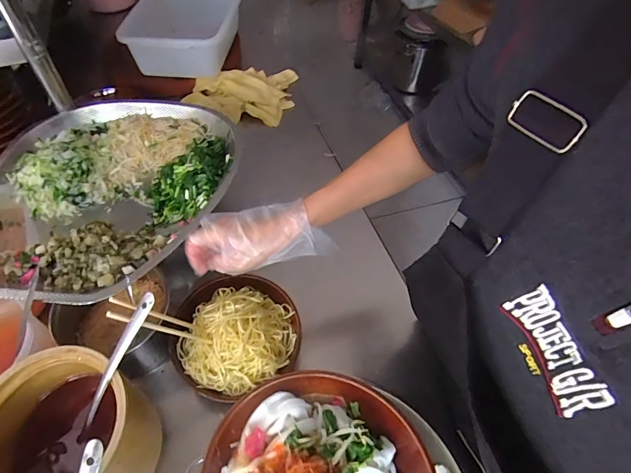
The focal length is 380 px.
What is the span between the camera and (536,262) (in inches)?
9.14

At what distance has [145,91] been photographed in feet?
3.184

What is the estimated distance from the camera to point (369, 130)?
2524 mm

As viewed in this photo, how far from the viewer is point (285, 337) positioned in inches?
21.40

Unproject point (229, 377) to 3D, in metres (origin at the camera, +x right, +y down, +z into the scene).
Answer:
(-0.114, 0.186, 0.493)

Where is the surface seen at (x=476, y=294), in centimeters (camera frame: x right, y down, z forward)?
(11.0, 4.0, 27.8)

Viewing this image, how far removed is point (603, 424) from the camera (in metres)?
0.208

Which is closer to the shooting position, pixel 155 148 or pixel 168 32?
pixel 155 148

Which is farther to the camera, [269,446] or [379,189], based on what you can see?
[379,189]

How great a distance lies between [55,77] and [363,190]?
0.603 m

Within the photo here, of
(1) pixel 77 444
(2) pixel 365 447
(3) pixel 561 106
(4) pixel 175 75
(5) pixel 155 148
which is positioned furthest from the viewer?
(4) pixel 175 75

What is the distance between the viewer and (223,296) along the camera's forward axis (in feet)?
1.776

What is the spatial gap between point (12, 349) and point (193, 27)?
3.253ft

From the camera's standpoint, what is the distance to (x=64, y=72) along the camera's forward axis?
1000mm

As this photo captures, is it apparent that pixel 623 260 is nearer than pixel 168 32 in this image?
Yes

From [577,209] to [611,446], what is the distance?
11.9cm

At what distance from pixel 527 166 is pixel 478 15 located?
1.716 metres

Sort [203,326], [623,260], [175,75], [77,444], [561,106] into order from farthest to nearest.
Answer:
[175,75], [203,326], [77,444], [561,106], [623,260]

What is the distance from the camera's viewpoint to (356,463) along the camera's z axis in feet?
1.021

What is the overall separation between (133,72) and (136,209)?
58.7 centimetres

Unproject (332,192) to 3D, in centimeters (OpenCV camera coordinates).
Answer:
(1.8, -5.1, 45.4)

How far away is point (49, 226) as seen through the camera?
0.574 meters

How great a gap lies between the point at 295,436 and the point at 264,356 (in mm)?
197
